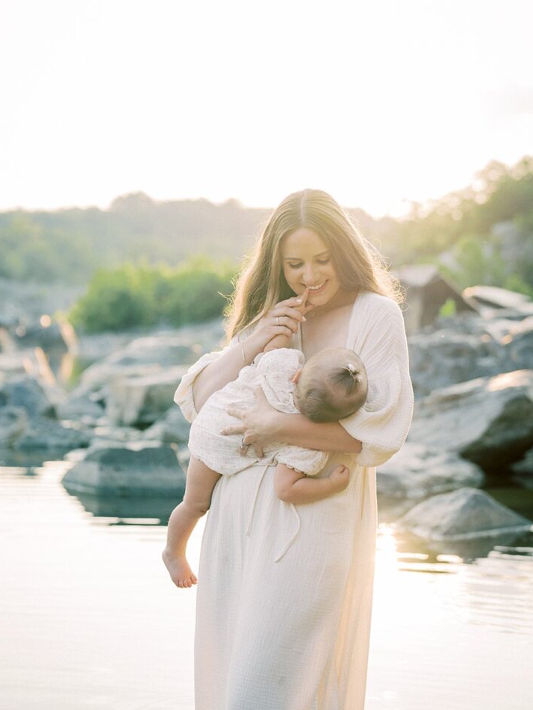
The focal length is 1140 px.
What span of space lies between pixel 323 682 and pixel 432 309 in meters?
21.1

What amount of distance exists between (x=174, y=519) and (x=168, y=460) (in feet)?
19.8

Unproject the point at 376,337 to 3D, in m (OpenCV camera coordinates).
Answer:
(0.29, -0.05, 2.99)

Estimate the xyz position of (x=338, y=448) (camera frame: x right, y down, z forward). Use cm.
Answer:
(18, 23, 287)

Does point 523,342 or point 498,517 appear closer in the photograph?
point 498,517

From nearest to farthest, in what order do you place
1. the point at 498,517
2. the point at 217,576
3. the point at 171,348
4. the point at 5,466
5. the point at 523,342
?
the point at 217,576 → the point at 498,517 → the point at 5,466 → the point at 523,342 → the point at 171,348

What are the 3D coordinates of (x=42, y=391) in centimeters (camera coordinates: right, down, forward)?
(-288, 47, 1466)

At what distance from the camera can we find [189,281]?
2458 inches

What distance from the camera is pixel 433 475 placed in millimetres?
9711

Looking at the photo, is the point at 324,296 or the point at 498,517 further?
the point at 498,517

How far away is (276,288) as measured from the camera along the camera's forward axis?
127 inches

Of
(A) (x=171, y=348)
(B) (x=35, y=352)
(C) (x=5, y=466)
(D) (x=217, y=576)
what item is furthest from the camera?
(B) (x=35, y=352)

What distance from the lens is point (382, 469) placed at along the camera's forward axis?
9.48 m

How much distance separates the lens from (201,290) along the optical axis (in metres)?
61.1

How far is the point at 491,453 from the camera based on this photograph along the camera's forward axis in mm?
10829

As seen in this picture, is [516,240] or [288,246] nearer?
[288,246]

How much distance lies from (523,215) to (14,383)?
166 ft

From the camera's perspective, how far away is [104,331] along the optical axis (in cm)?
6271

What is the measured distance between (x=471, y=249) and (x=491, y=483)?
41108mm

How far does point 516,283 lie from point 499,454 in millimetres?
36073

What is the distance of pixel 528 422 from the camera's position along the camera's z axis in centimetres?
1053

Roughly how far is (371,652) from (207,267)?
64.4m

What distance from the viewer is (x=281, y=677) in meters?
2.81
